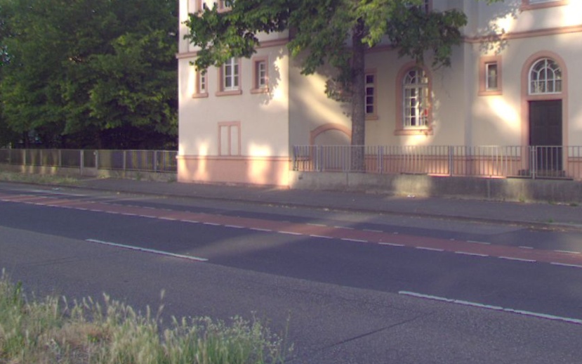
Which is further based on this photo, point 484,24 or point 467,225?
point 484,24

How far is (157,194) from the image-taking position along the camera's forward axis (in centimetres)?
2318

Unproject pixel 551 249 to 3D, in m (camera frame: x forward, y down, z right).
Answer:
(10.76, 0.99, 3.98)

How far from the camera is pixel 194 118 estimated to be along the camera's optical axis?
2595cm

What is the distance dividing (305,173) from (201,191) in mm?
3642

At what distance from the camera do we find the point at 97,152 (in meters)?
34.8

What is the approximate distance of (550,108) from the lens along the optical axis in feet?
69.1

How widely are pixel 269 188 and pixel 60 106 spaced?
13.6 m

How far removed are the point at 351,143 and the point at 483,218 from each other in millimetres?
10687

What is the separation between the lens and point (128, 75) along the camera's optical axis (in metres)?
31.0

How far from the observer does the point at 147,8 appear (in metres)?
32.9

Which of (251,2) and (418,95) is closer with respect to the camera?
(251,2)

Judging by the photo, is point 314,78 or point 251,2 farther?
point 314,78

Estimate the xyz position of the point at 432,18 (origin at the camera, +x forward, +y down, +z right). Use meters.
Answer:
(20.44, -4.70, 4.19)

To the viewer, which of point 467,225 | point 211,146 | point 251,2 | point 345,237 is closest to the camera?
point 345,237

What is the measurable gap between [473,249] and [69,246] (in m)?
5.98

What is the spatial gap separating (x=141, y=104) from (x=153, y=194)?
829cm

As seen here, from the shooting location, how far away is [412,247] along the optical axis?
35.0ft

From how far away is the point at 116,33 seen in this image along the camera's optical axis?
3315 centimetres

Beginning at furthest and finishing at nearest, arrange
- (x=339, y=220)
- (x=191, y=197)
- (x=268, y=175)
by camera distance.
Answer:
(x=268, y=175) → (x=191, y=197) → (x=339, y=220)

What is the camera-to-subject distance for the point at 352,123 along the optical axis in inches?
878

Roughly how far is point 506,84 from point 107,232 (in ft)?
47.1

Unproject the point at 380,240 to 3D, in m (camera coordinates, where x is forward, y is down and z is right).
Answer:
(11.41, 0.92, 1.45)
